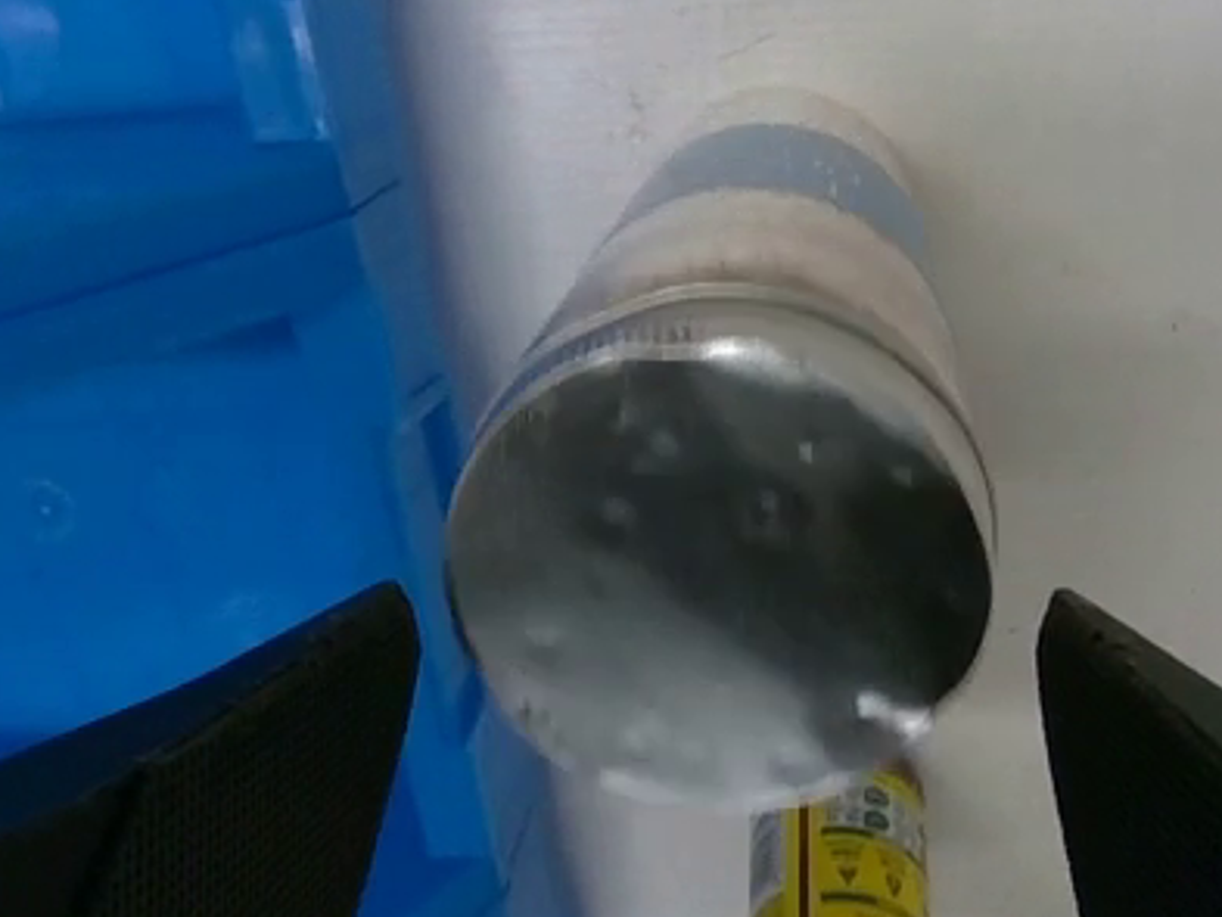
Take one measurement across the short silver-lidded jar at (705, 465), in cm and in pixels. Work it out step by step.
Actual size ≈ 5.4 cm
Edge pixels: (448, 533), (959, 399)
Apparent size = √((959 - 448)² + (533 - 399)²) = 528 px
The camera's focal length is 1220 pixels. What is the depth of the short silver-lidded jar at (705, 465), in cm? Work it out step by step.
Distance = focal length · actual size / apparent size = 1220 · 5.4 / 528 = 12.5 cm
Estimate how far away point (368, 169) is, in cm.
21.8
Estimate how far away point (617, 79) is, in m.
0.248
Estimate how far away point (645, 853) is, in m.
0.335
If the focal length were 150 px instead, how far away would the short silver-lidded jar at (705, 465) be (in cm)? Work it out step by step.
Distance = focal length · actual size / apparent size = 150 · 5.4 / 528 = 1.5 cm
